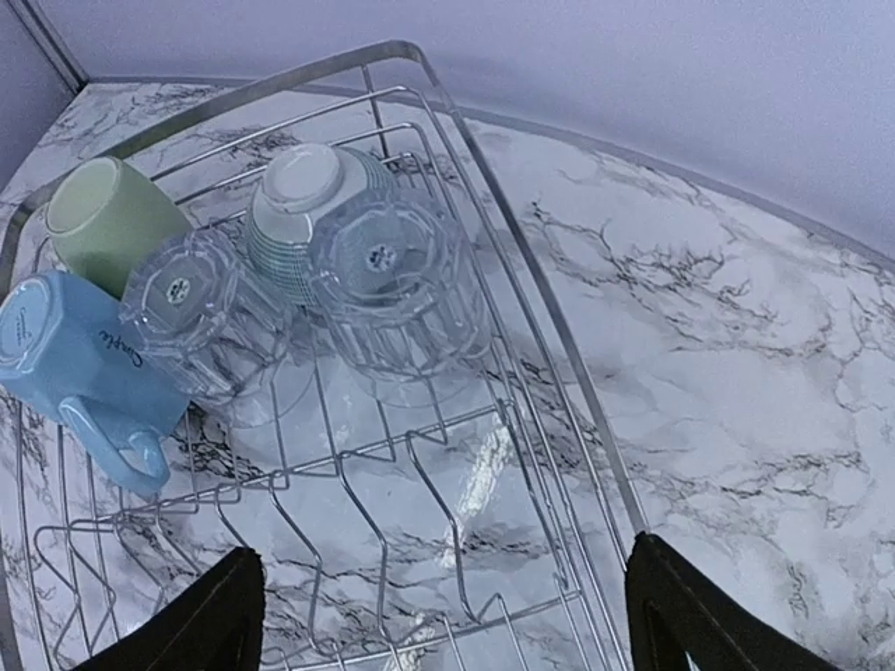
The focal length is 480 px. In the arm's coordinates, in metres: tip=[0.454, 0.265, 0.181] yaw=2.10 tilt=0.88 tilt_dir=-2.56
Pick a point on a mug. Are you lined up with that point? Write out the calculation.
Mug: pixel (70, 364)
Where the gripper would land if it went straight down: (461, 553)
Error right in the image: about -0.175 m
Error up in the image: about 0.072 m
Image right, in the arm's axes = (cos(yaw), sin(yaw)) = (cos(2.10), sin(2.10)) = (-0.505, 0.863)
Image up, in the arm's axes = (-sin(yaw), cos(yaw)) = (-0.863, -0.505)
Move = error right * image right + error up * image up = -0.175 * (-0.505, 0.863) + 0.072 * (-0.863, -0.505) = (0.026, -0.187) m
Goal = tip + move = (0.454, 0.265) + (0.026, -0.187) = (0.480, 0.078) m
Length of the move = sqrt(0.026^2 + (-0.187)^2) = 0.189 m
Lined up (within 0.02 m)? 0.189 >= 0.02, so no
